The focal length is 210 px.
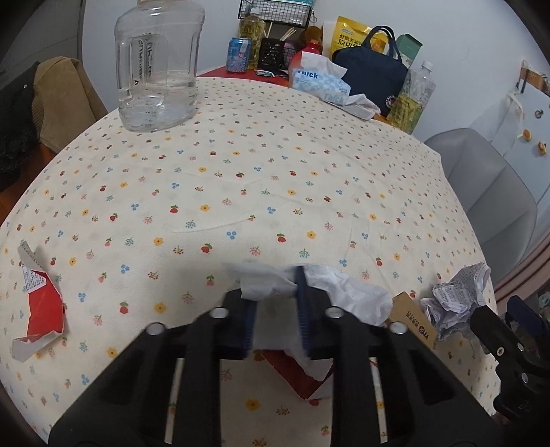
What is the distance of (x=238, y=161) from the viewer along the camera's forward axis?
0.214 meters

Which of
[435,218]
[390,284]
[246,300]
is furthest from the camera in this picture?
[435,218]

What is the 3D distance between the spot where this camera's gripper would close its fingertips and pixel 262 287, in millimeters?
33

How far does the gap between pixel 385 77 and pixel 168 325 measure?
0.678m

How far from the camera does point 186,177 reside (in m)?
0.184

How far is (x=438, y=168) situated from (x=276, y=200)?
1.482ft

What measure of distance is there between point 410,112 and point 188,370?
2.078 feet

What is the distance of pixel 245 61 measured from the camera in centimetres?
47.6

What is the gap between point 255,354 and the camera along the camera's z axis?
0.345 feet

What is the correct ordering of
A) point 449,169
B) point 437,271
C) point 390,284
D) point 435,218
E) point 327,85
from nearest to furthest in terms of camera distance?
point 390,284 → point 437,271 → point 435,218 → point 327,85 → point 449,169

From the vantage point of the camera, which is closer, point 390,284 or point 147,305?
point 147,305

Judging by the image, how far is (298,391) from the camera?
0.298 feet

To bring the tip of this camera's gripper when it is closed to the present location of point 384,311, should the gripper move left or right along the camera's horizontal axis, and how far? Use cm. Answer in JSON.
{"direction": "right", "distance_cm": 6.4}

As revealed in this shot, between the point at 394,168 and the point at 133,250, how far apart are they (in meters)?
0.352

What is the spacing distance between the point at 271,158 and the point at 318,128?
0.141 m

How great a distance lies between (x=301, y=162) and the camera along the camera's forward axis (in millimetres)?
237

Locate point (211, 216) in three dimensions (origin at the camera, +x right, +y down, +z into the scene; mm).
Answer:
(-49, -3, 162)

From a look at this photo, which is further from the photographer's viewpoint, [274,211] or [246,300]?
[274,211]

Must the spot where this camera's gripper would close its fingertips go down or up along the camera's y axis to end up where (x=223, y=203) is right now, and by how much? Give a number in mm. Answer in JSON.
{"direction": "up", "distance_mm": 49}

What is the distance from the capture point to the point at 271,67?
607mm

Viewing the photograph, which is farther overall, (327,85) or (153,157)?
(327,85)

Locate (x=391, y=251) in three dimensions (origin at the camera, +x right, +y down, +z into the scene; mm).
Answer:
(111, 29, 178)

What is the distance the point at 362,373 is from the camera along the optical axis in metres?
0.045

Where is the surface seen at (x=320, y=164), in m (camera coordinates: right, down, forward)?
(0.055, -0.066, 0.242)

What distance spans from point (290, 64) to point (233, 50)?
168mm

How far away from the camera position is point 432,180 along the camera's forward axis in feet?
1.042

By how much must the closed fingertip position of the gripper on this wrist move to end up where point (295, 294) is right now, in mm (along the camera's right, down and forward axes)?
(11, 2, -31)
